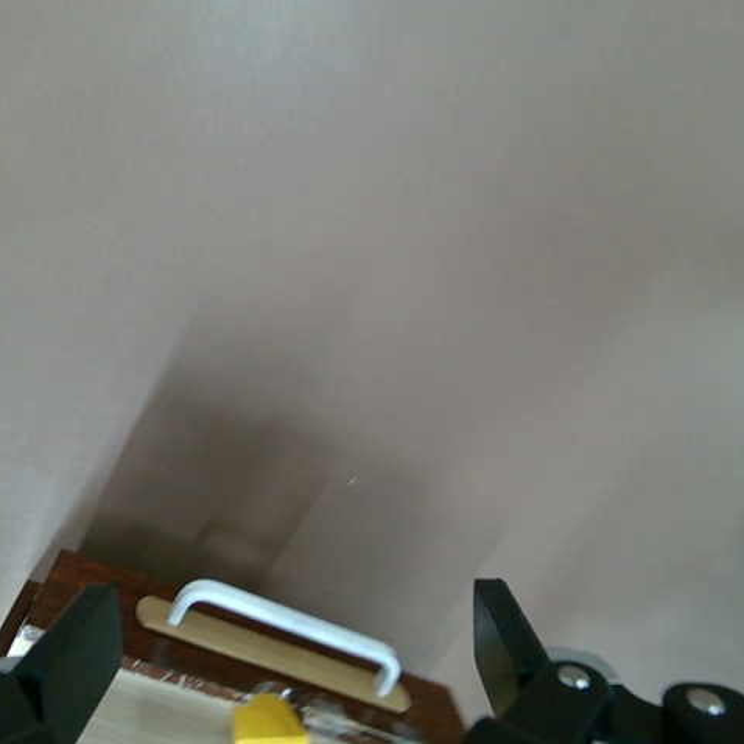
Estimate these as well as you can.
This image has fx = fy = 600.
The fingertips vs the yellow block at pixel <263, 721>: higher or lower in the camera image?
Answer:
In the camera image, the fingertips appear higher than the yellow block at pixel <263, 721>.
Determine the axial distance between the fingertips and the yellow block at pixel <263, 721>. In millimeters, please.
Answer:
I'd say 190 millimeters.
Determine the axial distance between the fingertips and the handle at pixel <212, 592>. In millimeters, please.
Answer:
I'd say 209 millimeters.
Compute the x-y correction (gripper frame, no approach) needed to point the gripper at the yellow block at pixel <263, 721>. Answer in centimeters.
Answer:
Move the gripper 3.4 centimeters left and 18.1 centimeters down.
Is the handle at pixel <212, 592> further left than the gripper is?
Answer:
yes
